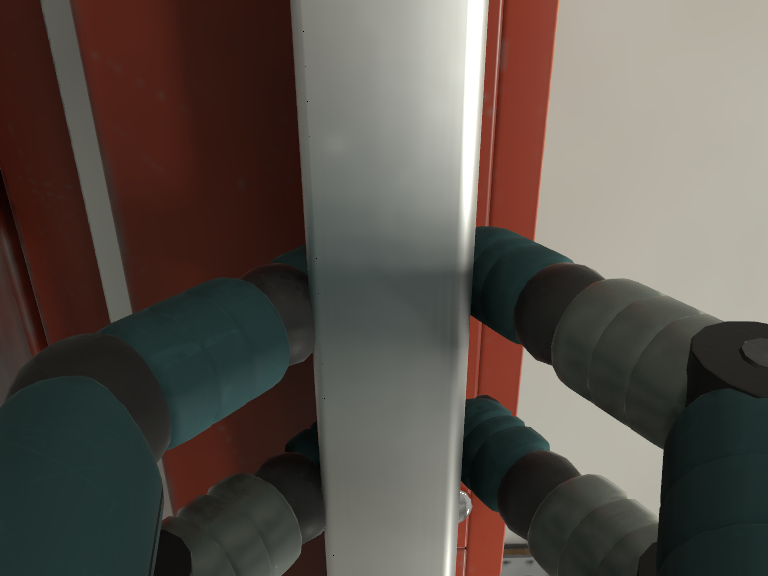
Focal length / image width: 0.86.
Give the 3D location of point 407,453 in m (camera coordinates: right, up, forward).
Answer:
(0.004, -0.027, 0.108)

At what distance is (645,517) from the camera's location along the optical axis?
0.339 feet

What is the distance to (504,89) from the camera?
0.669 feet

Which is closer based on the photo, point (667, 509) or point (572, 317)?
point (667, 509)

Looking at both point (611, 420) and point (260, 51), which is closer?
point (260, 51)

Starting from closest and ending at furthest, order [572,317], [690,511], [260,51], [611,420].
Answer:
[690,511], [572,317], [260,51], [611,420]

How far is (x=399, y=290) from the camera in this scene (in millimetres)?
95

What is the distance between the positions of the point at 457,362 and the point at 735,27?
0.518 meters

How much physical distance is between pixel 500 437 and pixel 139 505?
7.4cm

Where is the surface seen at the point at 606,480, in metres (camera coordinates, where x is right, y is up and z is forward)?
(0.038, -0.033, 0.112)

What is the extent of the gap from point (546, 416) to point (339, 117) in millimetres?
618

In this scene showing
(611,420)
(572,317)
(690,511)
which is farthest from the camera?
(611,420)

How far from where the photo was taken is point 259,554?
0.336 ft

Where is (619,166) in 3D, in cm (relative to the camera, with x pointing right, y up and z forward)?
(19.5, 10.1, 54.6)

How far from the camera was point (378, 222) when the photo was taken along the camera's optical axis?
90 millimetres

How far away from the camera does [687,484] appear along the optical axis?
0.203 ft

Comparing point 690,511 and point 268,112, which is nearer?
point 690,511

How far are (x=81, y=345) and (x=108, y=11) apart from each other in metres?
0.061

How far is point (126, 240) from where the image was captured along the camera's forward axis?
12.7 cm

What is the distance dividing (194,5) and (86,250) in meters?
0.139

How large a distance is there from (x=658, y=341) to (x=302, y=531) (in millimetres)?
66

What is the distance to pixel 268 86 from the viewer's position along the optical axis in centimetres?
11.5

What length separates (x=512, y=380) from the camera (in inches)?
9.93
